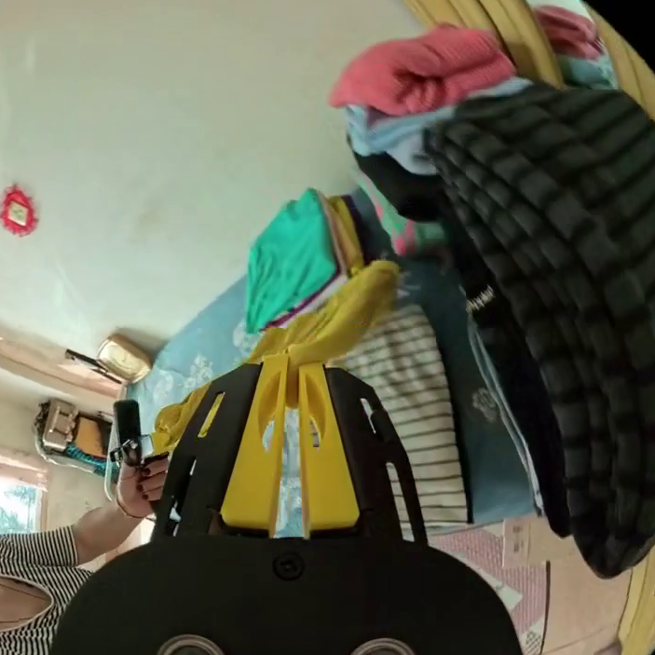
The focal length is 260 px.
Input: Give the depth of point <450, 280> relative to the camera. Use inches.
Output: approximately 23.0 in
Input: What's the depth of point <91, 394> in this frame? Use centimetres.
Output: approximately 231.7 cm
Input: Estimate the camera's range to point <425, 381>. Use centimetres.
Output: approximately 49.4 cm
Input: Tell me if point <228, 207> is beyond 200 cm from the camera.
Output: no
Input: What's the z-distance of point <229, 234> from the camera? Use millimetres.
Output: approximately 1145 mm
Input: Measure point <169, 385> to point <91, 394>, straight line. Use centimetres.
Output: approximately 221.2 cm
